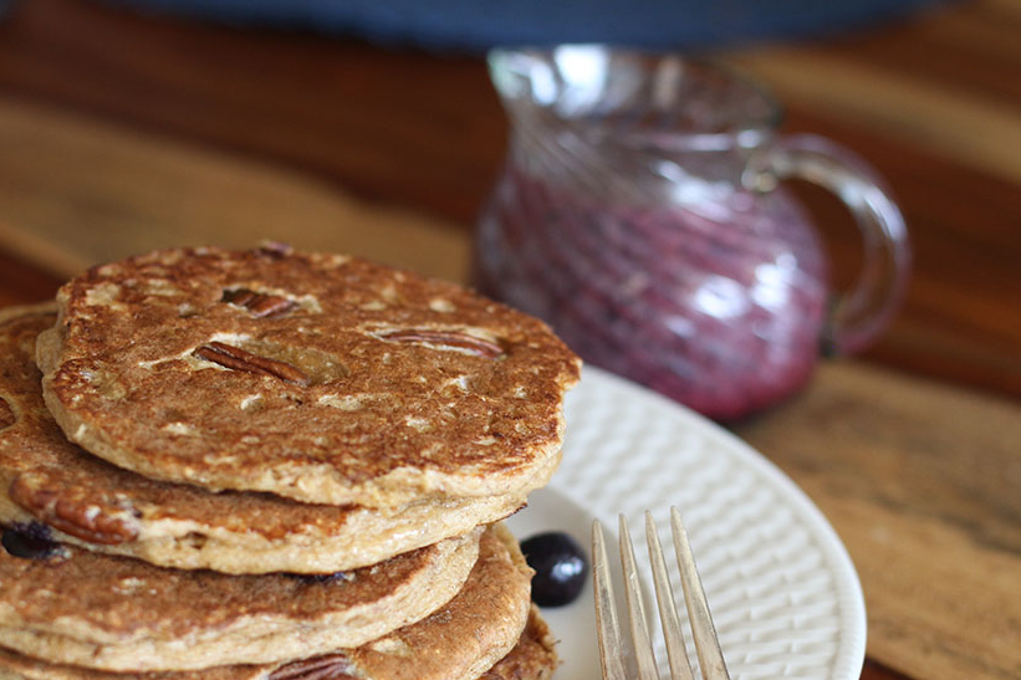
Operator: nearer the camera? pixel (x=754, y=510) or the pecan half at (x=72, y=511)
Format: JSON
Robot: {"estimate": "pecan half at (x=72, y=511)"}
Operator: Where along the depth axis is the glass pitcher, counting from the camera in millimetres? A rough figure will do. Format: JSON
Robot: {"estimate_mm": 444}
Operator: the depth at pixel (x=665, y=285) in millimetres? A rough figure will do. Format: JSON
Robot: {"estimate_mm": 444}
